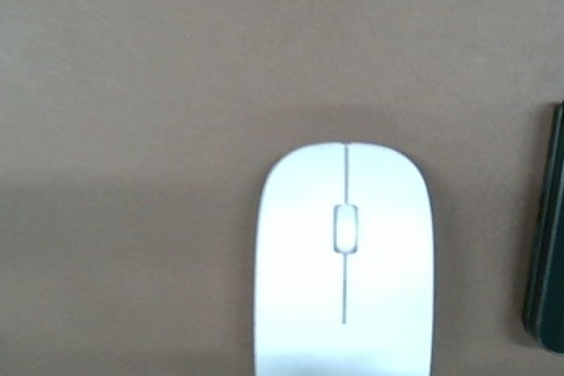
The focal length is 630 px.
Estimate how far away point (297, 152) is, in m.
0.21
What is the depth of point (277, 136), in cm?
21.7
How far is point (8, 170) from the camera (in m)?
0.22
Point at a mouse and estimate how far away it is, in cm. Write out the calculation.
Location: (347, 225)
Endpoints: (255, 303), (432, 303)
Size in pixels = 432 - 255 = 177 px
Actual size ≈ 5.7 cm
Depth = focal length × actual size / size in pixels = 630 × 5.7 / 177 = 20.3 cm
